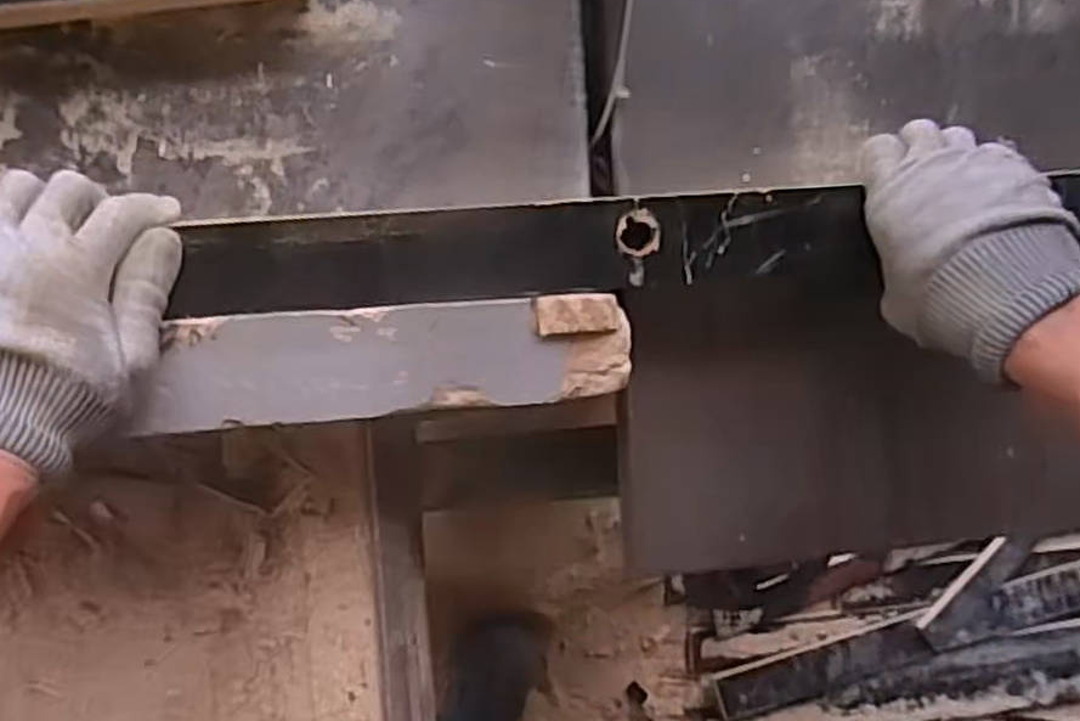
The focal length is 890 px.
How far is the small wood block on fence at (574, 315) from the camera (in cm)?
46.1
